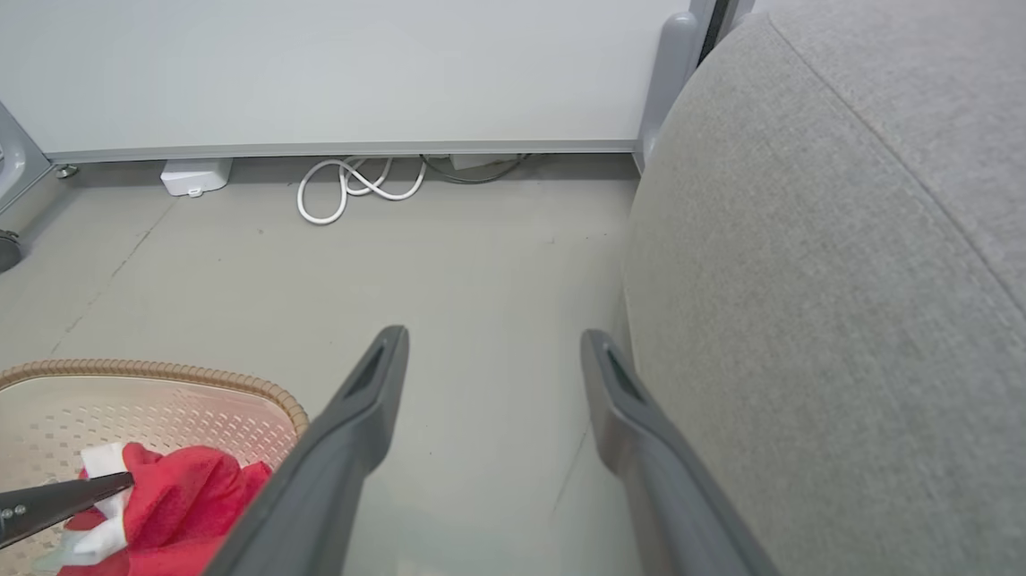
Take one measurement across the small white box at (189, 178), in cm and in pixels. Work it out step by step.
Real size ≈ 10.1 cm
Edges: (160, 179), (228, 177)
Apparent size = √((228 - 160)² + (179 - 177)²) = 68 px
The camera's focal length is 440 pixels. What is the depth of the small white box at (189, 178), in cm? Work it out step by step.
Depth = focal length · real size / apparent size = 440 · 10.1 / 68 = 65.4 cm
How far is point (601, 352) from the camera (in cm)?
9.3
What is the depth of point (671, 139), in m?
0.30
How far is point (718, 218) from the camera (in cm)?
22.1
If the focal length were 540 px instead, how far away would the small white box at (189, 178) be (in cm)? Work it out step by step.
Depth = focal length · real size / apparent size = 540 · 10.1 / 68 = 80.2 cm
